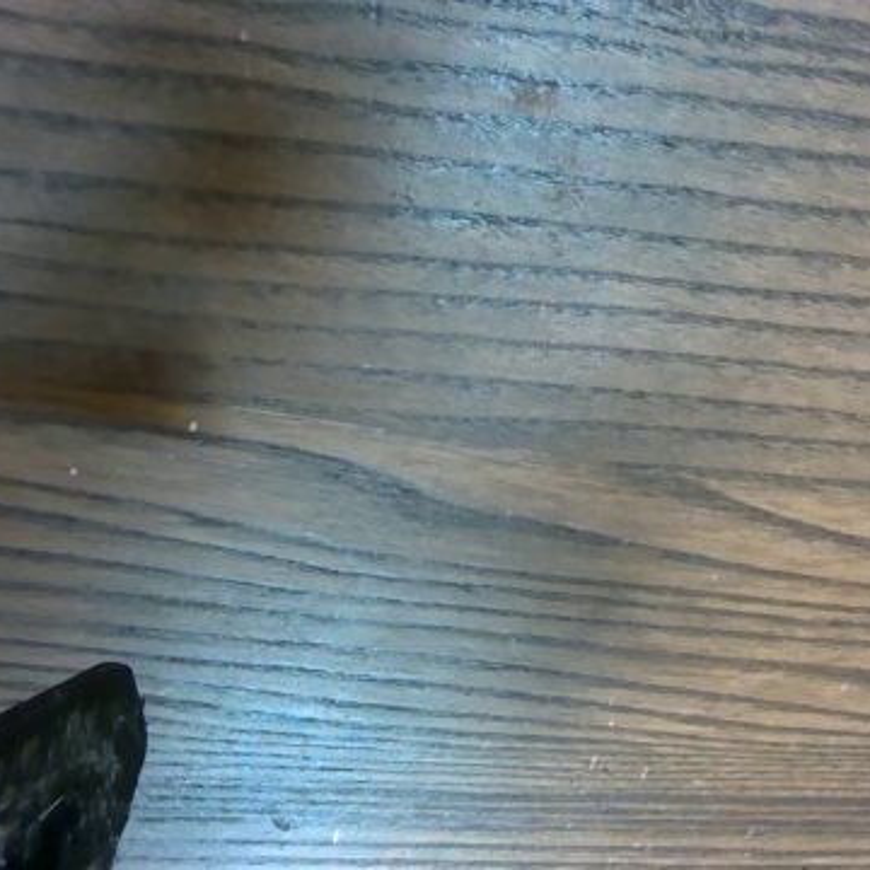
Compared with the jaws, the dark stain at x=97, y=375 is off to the left.
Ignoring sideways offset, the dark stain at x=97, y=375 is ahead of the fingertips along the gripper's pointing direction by 41 mm.
